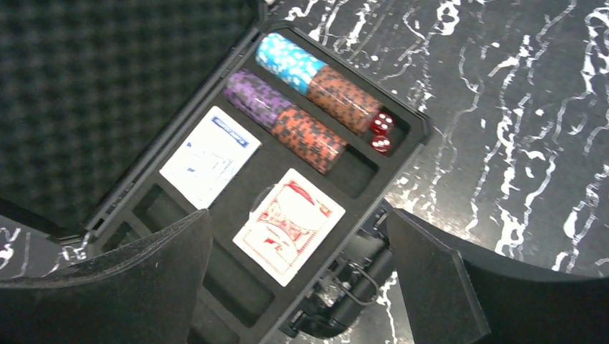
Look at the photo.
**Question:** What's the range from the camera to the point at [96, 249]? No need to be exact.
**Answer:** about 33 cm

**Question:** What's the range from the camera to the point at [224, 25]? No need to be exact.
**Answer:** about 34 cm

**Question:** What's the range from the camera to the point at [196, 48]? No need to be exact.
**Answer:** about 34 cm

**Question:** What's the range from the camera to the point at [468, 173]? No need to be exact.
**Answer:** about 34 cm

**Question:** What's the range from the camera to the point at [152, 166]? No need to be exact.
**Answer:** about 33 cm

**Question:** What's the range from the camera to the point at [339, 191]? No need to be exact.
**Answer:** about 30 cm

